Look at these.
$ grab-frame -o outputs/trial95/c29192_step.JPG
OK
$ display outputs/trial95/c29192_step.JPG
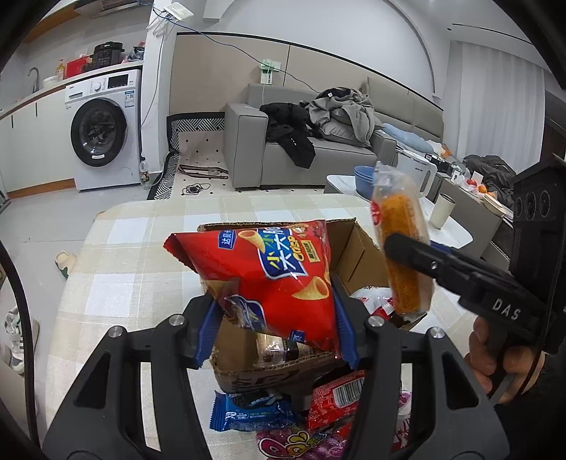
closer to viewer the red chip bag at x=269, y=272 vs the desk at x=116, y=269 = red chip bag
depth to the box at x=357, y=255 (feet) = 1.0
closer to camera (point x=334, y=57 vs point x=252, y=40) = point x=252, y=40
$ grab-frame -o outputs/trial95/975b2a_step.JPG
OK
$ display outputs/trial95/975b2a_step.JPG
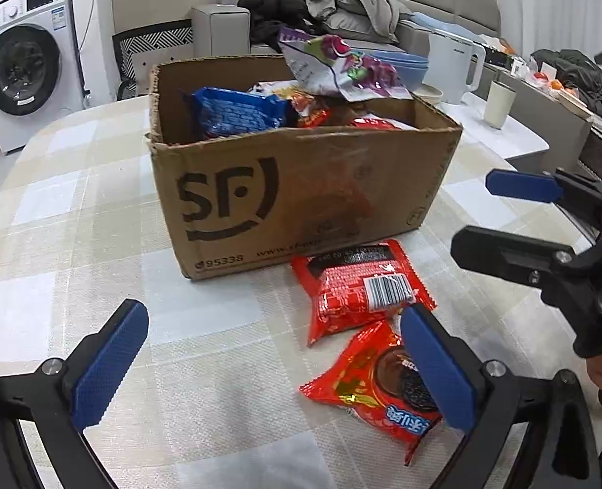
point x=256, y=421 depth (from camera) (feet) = 0.5
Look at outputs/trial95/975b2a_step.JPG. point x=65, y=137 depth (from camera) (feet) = 1.3
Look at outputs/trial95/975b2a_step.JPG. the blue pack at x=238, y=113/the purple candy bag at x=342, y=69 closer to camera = blue pack
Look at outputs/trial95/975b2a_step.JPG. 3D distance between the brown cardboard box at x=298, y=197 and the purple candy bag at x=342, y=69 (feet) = 0.4
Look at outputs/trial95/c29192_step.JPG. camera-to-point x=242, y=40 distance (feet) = 5.9
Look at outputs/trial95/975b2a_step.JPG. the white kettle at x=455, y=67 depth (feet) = 2.8
